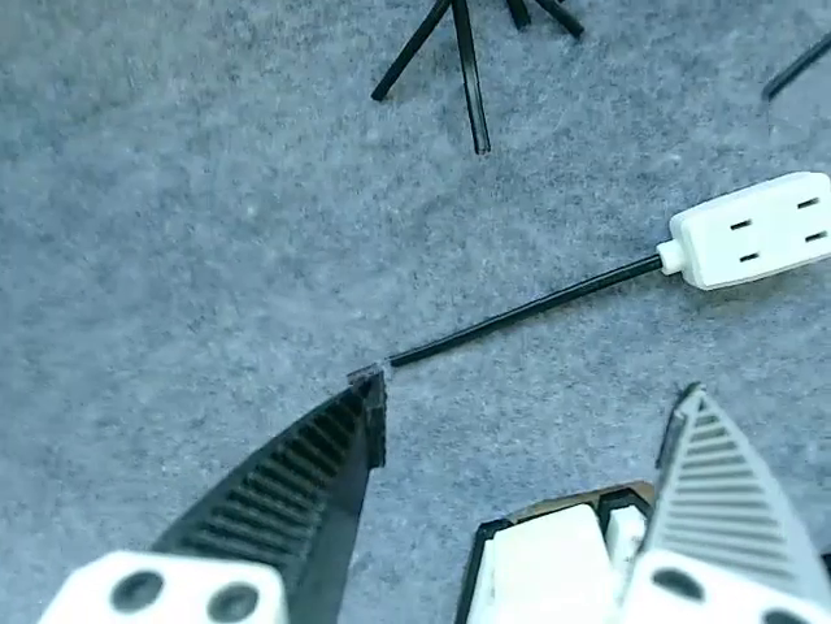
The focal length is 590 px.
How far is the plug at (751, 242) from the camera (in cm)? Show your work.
Physical span: about 3.0 cm
Edges: (736, 192), (762, 276)
Span in pixels = sqrt((762 - 736)^2 + (276 - 192)^2) = 88 px
Depth = focal length * physical span / span in pixels = 590 * 3.0 / 88 = 20.1 cm
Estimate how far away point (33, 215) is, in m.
0.250
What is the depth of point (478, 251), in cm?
22.9
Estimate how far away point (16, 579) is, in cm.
28.6
